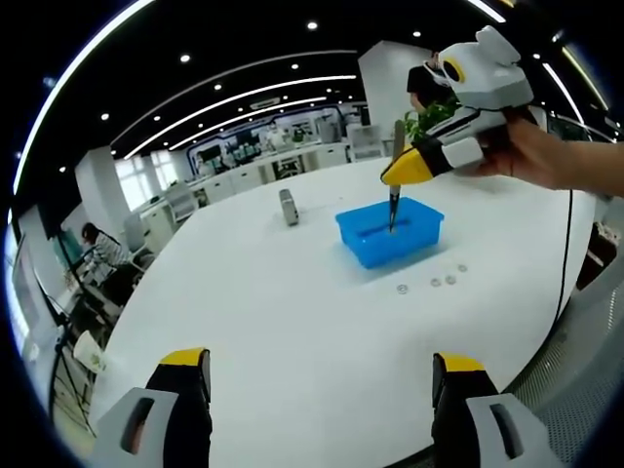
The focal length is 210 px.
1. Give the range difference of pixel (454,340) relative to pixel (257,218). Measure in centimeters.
-42.4 centimetres
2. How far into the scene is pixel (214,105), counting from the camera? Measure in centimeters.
330.0 centimetres
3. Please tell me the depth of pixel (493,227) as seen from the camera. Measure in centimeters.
33.4 centimetres
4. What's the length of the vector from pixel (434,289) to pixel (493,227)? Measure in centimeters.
25.7 centimetres
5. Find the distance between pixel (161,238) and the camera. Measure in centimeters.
243.4 centimetres
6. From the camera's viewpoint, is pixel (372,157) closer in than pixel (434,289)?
Nope
